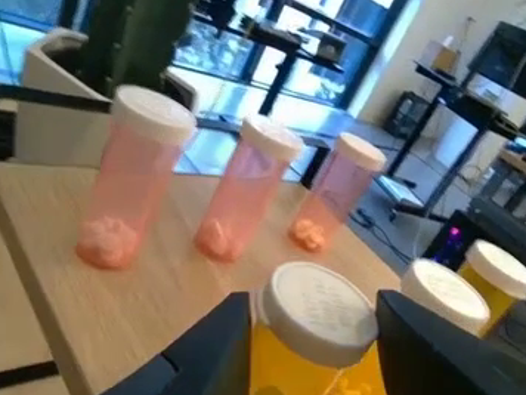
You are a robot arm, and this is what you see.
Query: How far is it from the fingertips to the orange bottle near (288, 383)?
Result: 0.018 metres, roughly.
